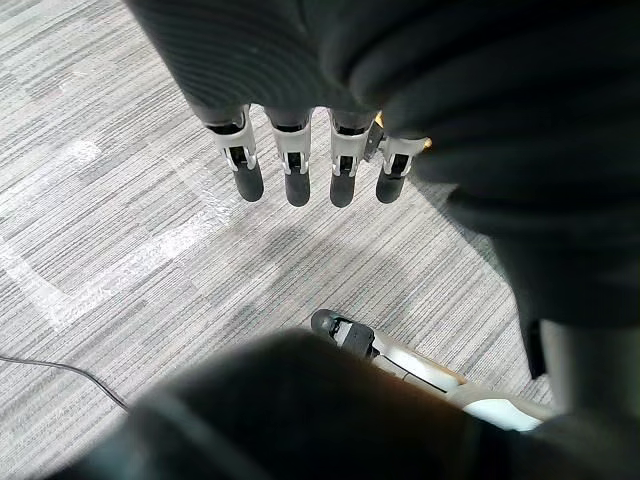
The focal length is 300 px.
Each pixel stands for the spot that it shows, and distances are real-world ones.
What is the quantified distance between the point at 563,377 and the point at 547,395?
0.707 meters

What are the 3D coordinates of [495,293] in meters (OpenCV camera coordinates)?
(0.350, 0.093, 0.638)

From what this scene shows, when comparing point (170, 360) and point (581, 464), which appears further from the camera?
point (170, 360)

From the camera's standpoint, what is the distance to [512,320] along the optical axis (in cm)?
62.8

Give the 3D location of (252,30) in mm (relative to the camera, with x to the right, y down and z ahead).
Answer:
(-17, -48, 67)

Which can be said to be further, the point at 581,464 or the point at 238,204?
the point at 238,204

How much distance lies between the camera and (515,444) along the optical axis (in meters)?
0.077

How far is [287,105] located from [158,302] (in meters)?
0.579

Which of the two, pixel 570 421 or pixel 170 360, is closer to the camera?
pixel 570 421

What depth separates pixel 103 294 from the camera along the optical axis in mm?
566

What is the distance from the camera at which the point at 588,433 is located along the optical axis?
69mm

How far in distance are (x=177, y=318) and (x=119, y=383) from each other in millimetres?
140

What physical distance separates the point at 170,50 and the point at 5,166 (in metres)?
0.835

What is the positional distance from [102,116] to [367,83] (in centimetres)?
81.2

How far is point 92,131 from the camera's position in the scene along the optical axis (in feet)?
2.113

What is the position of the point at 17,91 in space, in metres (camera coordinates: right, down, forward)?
(-0.690, -0.349, 0.656)

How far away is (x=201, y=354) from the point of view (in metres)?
0.548

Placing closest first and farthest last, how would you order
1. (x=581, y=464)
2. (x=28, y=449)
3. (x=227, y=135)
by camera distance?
(x=581, y=464) < (x=227, y=135) < (x=28, y=449)

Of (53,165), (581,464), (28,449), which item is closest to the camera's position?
(581,464)

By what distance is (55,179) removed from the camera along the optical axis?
0.615 m

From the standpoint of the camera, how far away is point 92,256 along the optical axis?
58.3 centimetres

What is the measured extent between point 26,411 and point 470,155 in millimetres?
772

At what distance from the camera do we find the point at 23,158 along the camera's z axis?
0.620 meters
